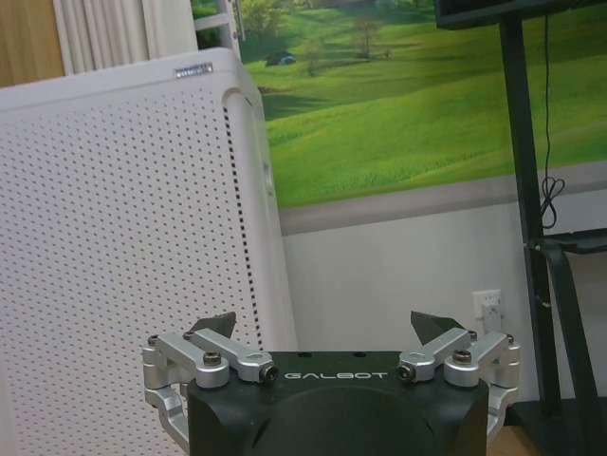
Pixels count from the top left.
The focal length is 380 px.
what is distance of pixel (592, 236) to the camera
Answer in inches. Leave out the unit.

37.6

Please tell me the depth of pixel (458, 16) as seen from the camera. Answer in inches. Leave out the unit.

34.2

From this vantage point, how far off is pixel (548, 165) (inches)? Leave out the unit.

42.9

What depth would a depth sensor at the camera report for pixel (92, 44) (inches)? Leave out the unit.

40.4

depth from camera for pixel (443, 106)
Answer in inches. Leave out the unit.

43.3

